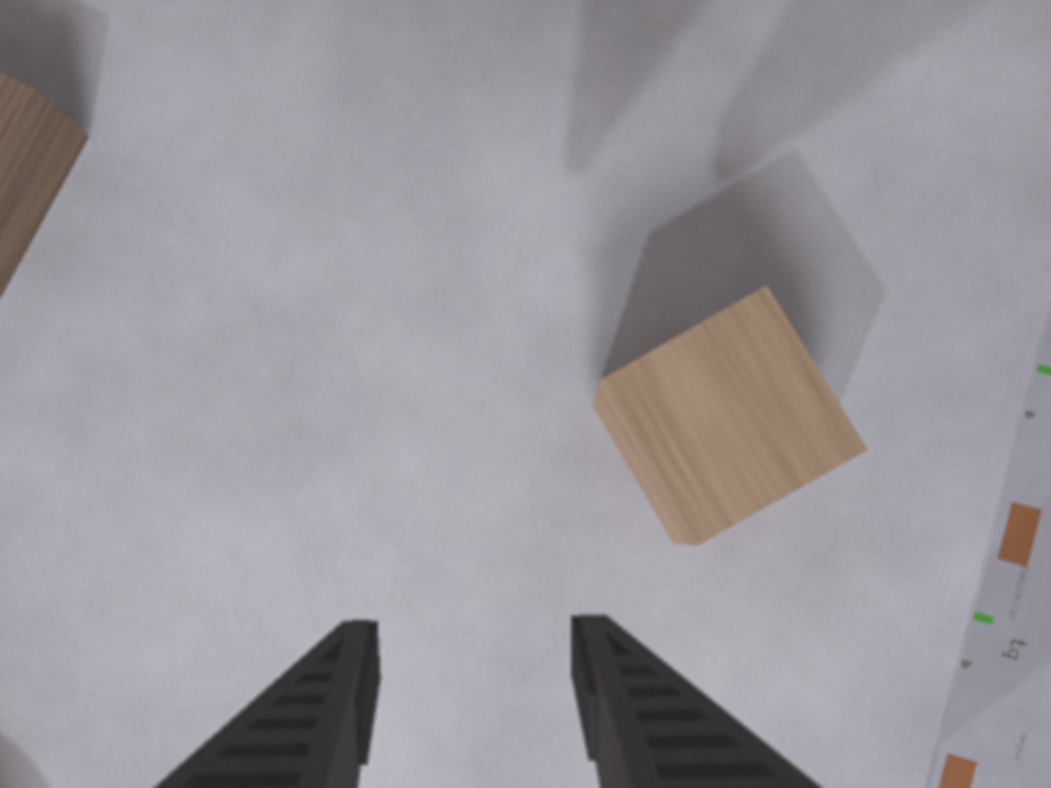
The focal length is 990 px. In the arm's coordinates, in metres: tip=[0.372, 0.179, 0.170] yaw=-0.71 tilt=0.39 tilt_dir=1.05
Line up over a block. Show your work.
Block: pixel (726, 420)
Going straight down, the gripper lands at: (504, 600)
Offset right in the image ≈ 0.054 m
Offset up in the image ≈ 0.043 m
Image right, in the arm's axes = (cos(yaw), sin(yaw)) = (cos(-0.71), sin(-0.71)) = (0.758, -0.652)
Image up, in the arm's axes = (-sin(yaw), cos(yaw)) = (0.652, 0.758)
Move = offset right * image right + offset up * image up = 0.054 * (0.758, -0.652) + 0.043 * (0.652, 0.758) = (0.069, -0.003) m
New position = tip + move = (0.372, 0.179) + (0.069, -0.003) = (0.441, 0.176) m
Distance to move = sqrt(0.069^2 + (-0.003)^2) = 0.069 m
Lined up before the move (within 0.02 m)? 0.069 >= 0.02, so no
